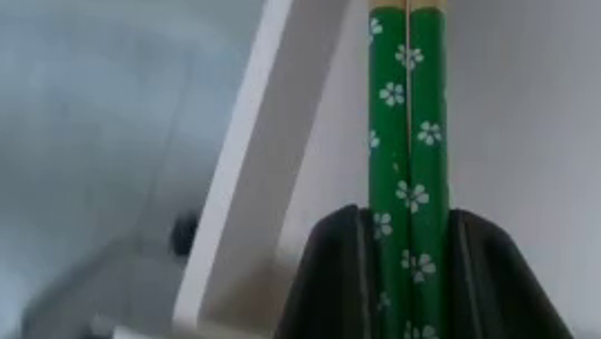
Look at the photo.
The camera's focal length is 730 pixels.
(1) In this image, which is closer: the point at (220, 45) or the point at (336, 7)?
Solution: the point at (336, 7)
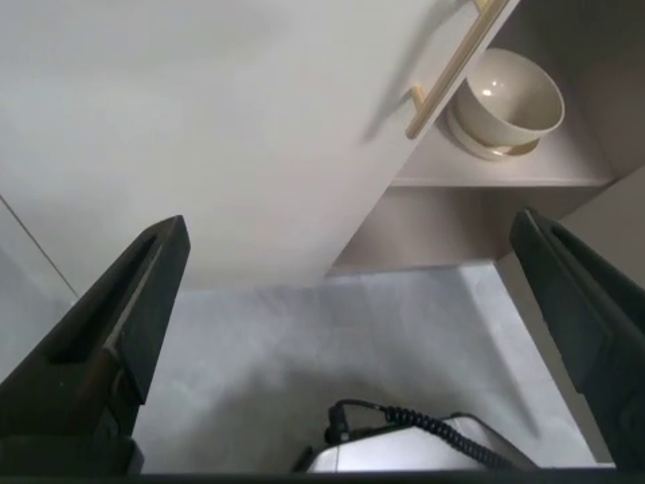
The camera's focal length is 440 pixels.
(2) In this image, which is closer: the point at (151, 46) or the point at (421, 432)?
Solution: the point at (151, 46)
